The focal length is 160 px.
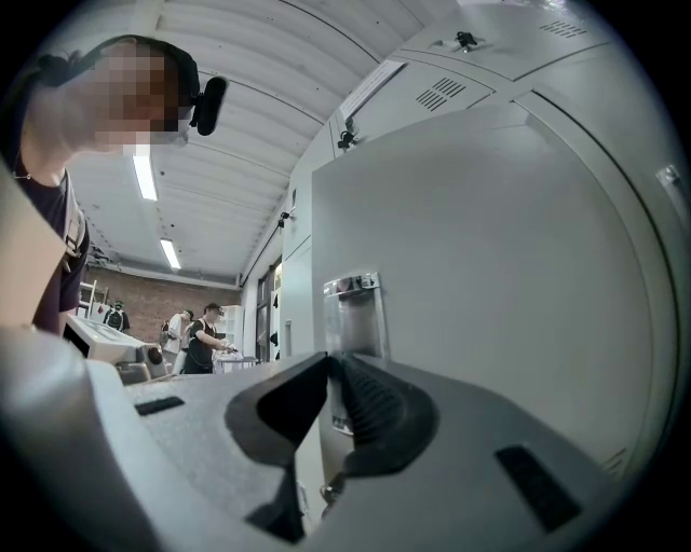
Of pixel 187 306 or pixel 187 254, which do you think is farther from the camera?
pixel 187 306

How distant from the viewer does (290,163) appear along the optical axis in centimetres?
153.5

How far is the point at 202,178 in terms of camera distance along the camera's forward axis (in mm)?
1431

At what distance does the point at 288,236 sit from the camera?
48.9 cm

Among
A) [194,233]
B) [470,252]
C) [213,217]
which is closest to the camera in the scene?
[470,252]

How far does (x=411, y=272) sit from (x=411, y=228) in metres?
0.034

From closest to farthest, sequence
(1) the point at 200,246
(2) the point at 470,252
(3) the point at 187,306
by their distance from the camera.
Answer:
1. (2) the point at 470,252
2. (1) the point at 200,246
3. (3) the point at 187,306

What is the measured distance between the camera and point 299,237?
0.414 metres

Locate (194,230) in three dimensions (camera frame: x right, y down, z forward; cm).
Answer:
(-244.6, -79.9, 221.9)

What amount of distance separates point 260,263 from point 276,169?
6.614 ft

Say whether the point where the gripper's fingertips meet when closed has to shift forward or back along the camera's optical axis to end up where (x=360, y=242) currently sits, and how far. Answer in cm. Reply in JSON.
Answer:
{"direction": "forward", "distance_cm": 2.4}

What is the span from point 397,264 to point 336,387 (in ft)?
0.325

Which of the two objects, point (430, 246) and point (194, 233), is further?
point (194, 233)

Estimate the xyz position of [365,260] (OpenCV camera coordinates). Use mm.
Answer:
(21, -13, 125)

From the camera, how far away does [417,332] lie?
0.329 ft

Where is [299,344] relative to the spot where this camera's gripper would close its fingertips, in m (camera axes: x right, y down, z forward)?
(-0.073, 0.090, 0.219)

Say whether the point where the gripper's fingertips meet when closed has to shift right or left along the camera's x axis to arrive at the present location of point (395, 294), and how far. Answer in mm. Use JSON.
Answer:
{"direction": "right", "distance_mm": 47}

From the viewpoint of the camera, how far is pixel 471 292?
8.9cm

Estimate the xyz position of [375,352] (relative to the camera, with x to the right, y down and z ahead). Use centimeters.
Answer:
(2.6, 5.3, 10.6)

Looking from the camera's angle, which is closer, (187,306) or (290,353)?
(290,353)

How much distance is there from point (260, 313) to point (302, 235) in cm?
355.5

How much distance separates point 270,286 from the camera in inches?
122.57

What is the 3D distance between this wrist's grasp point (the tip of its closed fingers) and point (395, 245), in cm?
9.2

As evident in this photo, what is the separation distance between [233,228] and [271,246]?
2.370 ft

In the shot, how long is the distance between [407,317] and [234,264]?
429.4 cm

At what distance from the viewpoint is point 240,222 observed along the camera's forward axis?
2.304 metres

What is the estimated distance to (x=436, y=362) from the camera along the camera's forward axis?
0.090m
